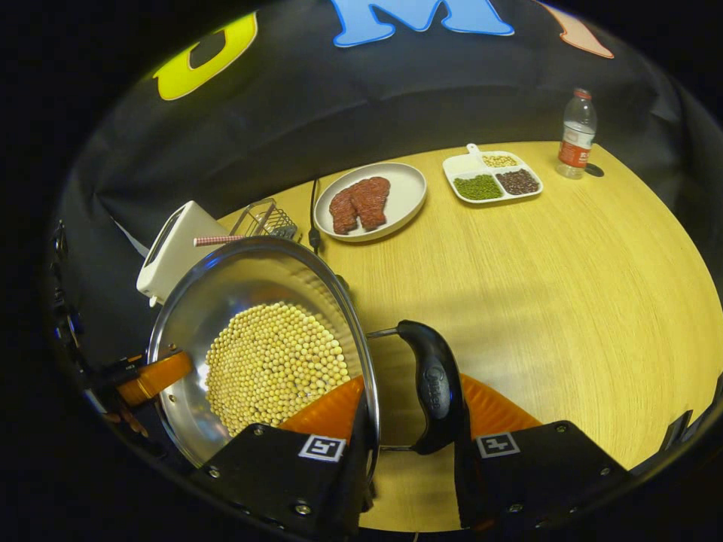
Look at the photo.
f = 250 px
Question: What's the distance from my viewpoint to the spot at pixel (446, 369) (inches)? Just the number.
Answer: 4.2

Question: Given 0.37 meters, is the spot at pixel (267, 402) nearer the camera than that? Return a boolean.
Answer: True

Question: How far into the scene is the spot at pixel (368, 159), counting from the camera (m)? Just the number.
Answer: 0.479

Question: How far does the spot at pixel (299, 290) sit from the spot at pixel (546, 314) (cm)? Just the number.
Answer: 23.1

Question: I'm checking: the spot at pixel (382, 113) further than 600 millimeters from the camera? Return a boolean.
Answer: False

